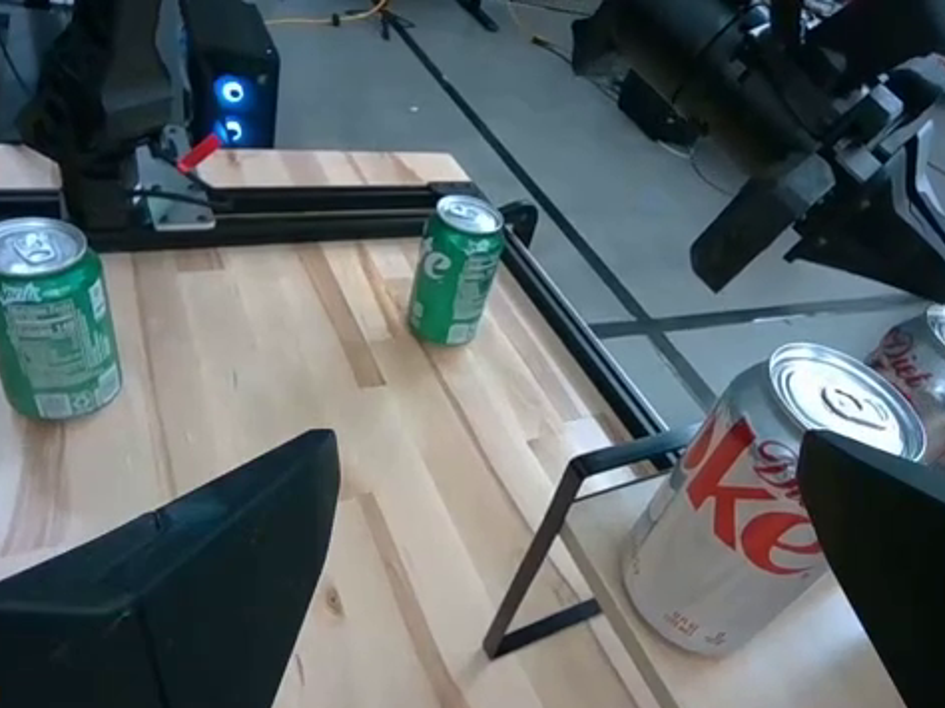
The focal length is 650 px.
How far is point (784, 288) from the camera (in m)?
2.59
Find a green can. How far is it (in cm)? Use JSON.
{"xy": [34, 270], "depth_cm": 34.8}
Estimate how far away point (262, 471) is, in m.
0.09
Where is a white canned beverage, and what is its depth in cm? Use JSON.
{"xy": [720, 551], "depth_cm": 22.3}
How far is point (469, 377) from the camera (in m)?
0.56
